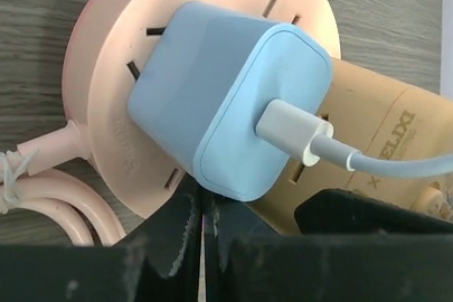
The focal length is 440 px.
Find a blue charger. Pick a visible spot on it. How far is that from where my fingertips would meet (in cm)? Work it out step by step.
Where the fingertips would meet: at (204, 173), depth ≈ 14.9 cm
Blue charger: at (219, 64), depth ≈ 10.2 cm
Forward = object depth - fingertip depth = 10.2 - 14.9 = -4.7 cm
Right of the fingertips ≈ 0.5 cm
Down from the fingertips ≈ -3.1 cm
Total distance = √(forward² + right² + down²) = √((-4.7)² + 0.5² + (-3.1)²) = 5.7 cm
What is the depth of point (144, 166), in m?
0.136
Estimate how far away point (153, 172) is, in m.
0.138
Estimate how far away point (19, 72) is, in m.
0.151
